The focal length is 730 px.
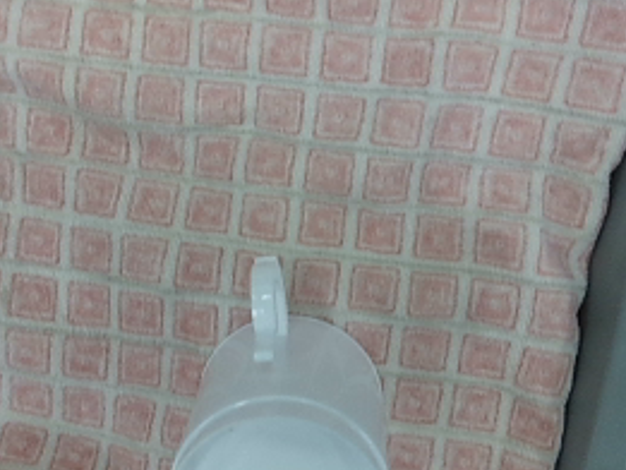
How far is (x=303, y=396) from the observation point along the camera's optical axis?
216 mm

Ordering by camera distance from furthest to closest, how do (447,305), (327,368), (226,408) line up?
1. (447,305)
2. (327,368)
3. (226,408)

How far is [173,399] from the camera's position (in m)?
0.289

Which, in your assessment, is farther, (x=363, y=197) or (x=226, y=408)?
(x=363, y=197)

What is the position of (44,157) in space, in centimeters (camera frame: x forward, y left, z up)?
(28.5, 10.4, 3.0)

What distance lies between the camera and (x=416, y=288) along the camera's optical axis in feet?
0.904

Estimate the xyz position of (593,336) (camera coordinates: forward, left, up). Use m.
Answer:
(0.268, -0.101, -0.037)

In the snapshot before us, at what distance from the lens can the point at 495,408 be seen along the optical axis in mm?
283

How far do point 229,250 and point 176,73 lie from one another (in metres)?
0.069

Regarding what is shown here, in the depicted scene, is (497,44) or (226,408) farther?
(497,44)

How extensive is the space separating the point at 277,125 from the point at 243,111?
1.4cm

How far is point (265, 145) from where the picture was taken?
0.272 metres

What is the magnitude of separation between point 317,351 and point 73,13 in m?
0.153

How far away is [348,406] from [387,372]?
6.2cm

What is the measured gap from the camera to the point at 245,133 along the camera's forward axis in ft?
0.902

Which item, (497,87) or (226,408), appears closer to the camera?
(226,408)

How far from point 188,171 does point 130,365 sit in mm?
81

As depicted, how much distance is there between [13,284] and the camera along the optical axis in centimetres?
28.9

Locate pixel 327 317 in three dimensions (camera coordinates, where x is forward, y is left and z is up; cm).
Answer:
(28.0, -0.6, -3.2)

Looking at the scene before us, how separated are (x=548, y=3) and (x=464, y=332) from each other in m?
0.121

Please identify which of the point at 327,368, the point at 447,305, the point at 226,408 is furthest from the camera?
the point at 447,305

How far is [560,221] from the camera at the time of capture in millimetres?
270

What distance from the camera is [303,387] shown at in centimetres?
22.2
